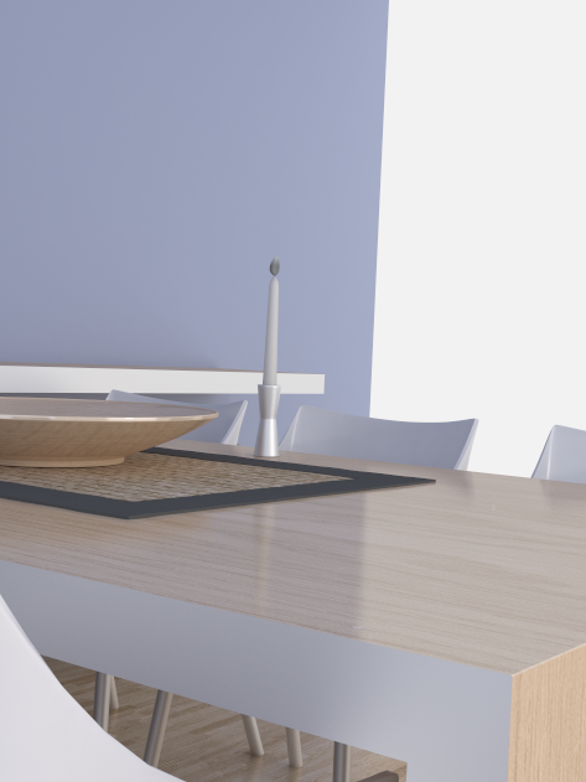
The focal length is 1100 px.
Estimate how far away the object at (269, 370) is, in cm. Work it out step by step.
Endpoints: (270, 262), (266, 458)
Actual size ≈ 33.9 cm
Apparent size = √((270 - 266)² + (458 - 262)²) = 196 px
Distance = focal length · actual size / apparent size = 1100 · 33.9 / 196 = 190.3 cm
